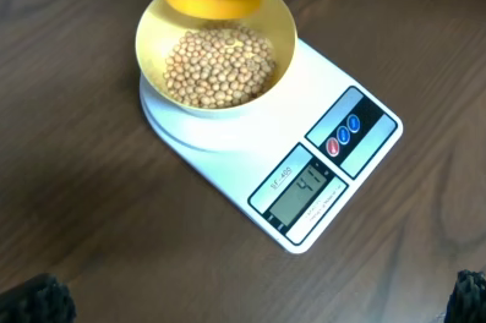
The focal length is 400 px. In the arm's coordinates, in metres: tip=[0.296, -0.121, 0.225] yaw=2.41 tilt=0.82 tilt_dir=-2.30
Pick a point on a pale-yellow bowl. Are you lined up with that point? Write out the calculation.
Pale-yellow bowl: pixel (165, 23)
Where the gripper would land, going straight down: (260, 307)
Offset right in the image ≈ -0.079 m
Offset up in the image ≈ 0.212 m
Image right, in the arm's axes = (cos(yaw), sin(yaw)) = (cos(2.41), sin(2.41)) = (-0.744, 0.668)
Image up, in the arm's axes = (-sin(yaw), cos(yaw)) = (-0.668, -0.744)
Move = offset right × image right + offset up × image up = -0.079 × (-0.744, 0.668) + 0.212 × (-0.668, -0.744) = (-0.083, -0.211) m
New position = tip + move = (0.296, -0.121) + (-0.083, -0.211) = (0.213, -0.332) m
Distance to move = √((-0.083)² + (-0.211)²) = 0.227 m
Lined up (within 0.02 m)? 0.227 ≥ 0.02, so no
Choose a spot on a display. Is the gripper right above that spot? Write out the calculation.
Display: pixel (301, 191)
Where the gripper would land, going straight down: (260, 307)
Offset right in the image ≈ 0.032 m
Offset up in the image ≈ 0.090 m
Image right, in the arm's axes = (cos(yaw), sin(yaw)) = (cos(2.41), sin(2.41)) = (-0.744, 0.668)
Image up, in the arm's axes = (-sin(yaw), cos(yaw)) = (-0.668, -0.744)
Move = offset right × image right + offset up × image up = 0.032 × (-0.744, 0.668) + 0.090 × (-0.668, -0.744) = (-0.084, -0.046) m
New position = tip + move = (0.296, -0.121) + (-0.084, -0.046) = (0.212, -0.167) m
Distance to move = √((-0.084)² + (-0.046)²) = 0.096 m
Lined up (within 0.02 m)? 0.096 ≥ 0.02, so no
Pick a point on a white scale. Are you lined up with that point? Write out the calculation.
White scale: pixel (288, 158)
Where the gripper would land, going straight down: (260, 307)
Offset right in the image ≈ 0.022 m
Offset up in the image ≈ 0.116 m
Image right, in the arm's axes = (cos(yaw), sin(yaw)) = (cos(2.41), sin(2.41)) = (-0.744, 0.668)
Image up, in the arm's axes = (-sin(yaw), cos(yaw)) = (-0.668, -0.744)
Move = offset right × image right + offset up × image up = 0.022 × (-0.744, 0.668) + 0.116 × (-0.668, -0.744) = (-0.094, -0.072) m
New position = tip + move = (0.296, -0.121) + (-0.094, -0.072) = (0.202, -0.193) m
Distance to move = √((-0.094)² + (-0.072)²) = 0.118 m
Lined up (within 0.02 m)? 0.118 ≥ 0.02, so no
